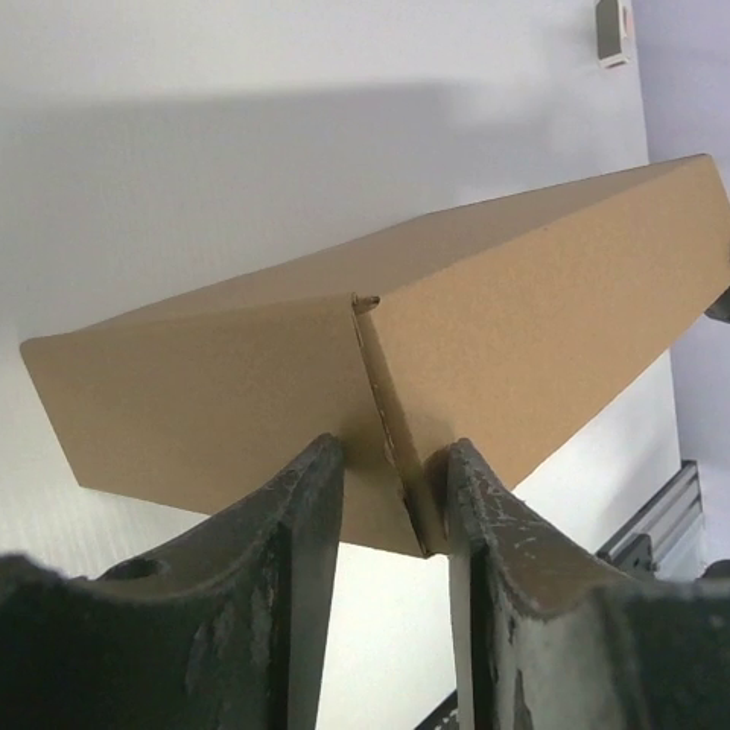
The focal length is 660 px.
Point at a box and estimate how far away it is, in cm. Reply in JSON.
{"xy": [475, 323], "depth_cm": 15.6}
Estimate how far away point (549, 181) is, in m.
0.551
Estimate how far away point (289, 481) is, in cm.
11.0
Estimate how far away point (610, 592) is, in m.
0.034
